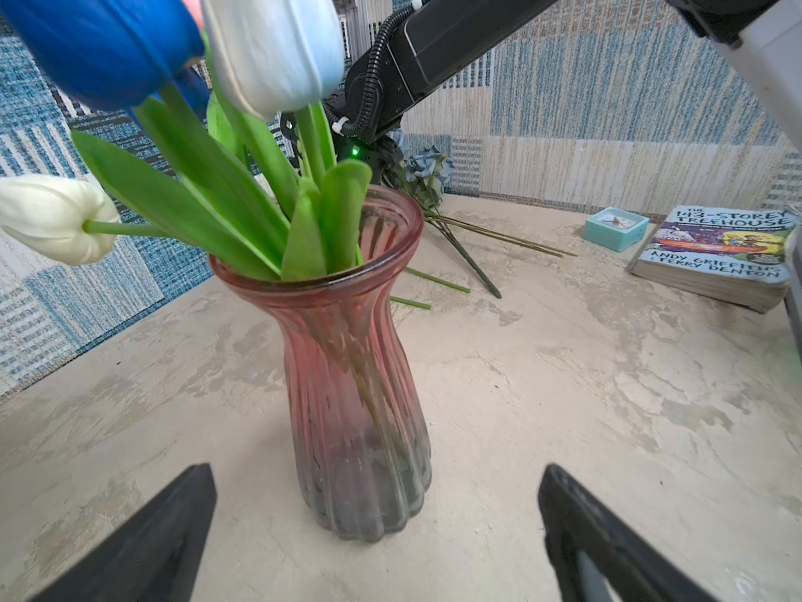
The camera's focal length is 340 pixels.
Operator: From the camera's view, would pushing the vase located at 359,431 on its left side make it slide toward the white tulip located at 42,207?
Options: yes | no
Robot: no
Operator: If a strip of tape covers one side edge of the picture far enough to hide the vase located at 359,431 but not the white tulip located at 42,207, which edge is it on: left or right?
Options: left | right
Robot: right
